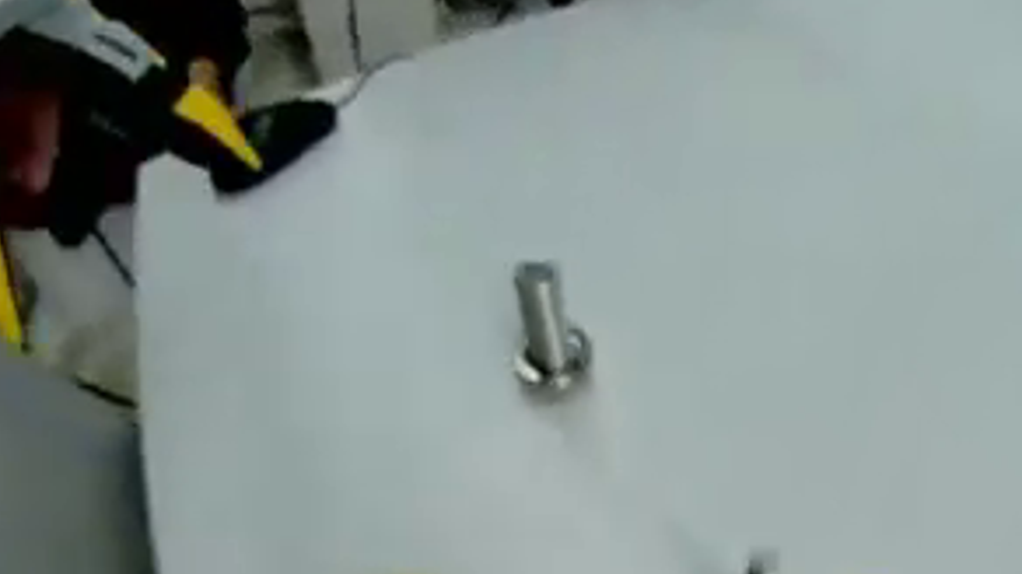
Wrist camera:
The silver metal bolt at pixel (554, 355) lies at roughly 323 mm from the camera.
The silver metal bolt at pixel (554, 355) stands 67 mm high.
